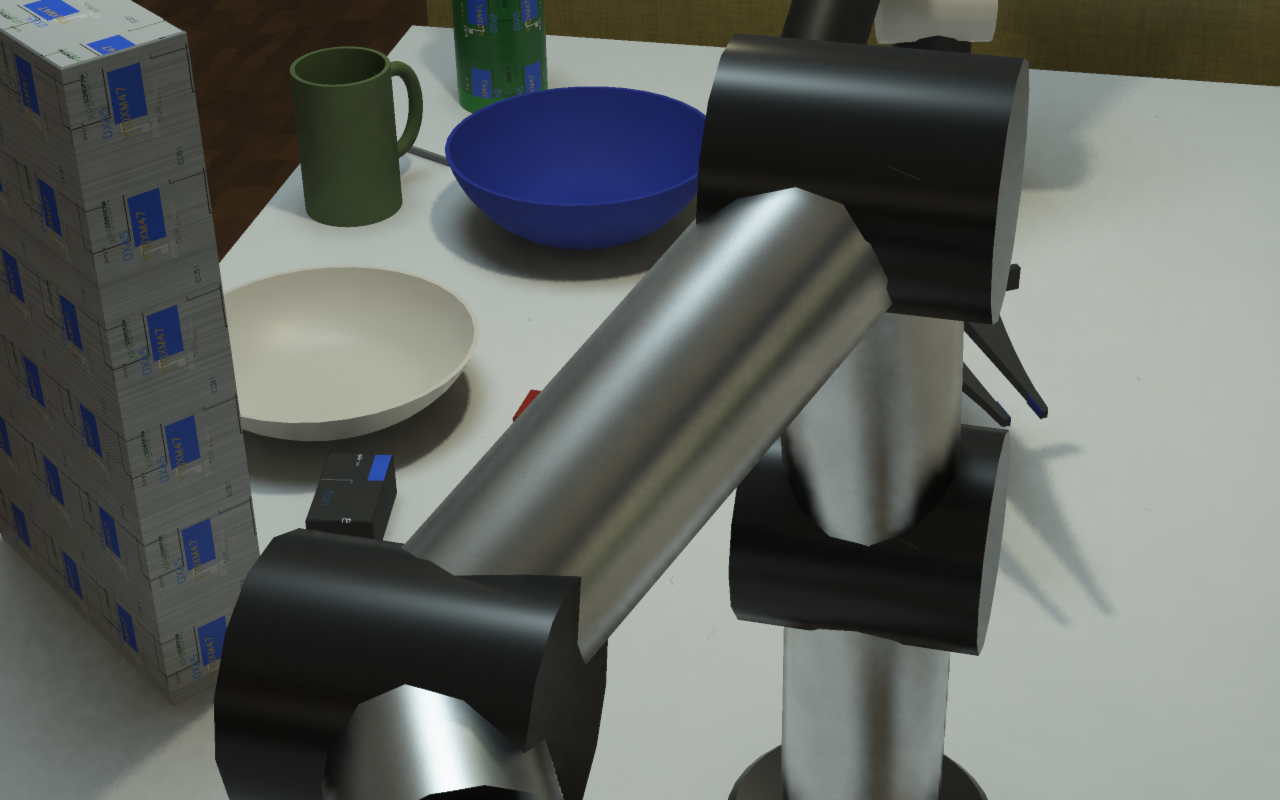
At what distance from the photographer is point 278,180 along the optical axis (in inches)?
126.90

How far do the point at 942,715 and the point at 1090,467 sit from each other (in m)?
0.36

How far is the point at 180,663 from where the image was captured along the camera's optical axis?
1037 mm

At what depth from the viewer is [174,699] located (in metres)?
1.04

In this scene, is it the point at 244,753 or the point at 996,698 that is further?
the point at 996,698

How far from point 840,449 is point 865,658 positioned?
10.9 cm

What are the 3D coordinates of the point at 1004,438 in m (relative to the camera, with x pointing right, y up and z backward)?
(0.137, -0.014, -0.818)

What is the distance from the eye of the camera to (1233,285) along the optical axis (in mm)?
1371

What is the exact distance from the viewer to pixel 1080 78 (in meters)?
1.64

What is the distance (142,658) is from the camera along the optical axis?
1054 millimetres

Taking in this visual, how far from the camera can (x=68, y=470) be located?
104.0 centimetres

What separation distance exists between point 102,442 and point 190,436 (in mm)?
41

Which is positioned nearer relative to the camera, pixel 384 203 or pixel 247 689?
pixel 247 689

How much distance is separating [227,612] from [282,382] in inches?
10.60

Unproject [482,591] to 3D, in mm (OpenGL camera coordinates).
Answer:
(-46, -55, -631)

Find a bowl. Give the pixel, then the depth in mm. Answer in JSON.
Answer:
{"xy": [579, 163], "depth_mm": 1507}

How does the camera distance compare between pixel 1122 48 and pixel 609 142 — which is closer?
pixel 609 142

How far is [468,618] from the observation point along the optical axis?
24.50 inches
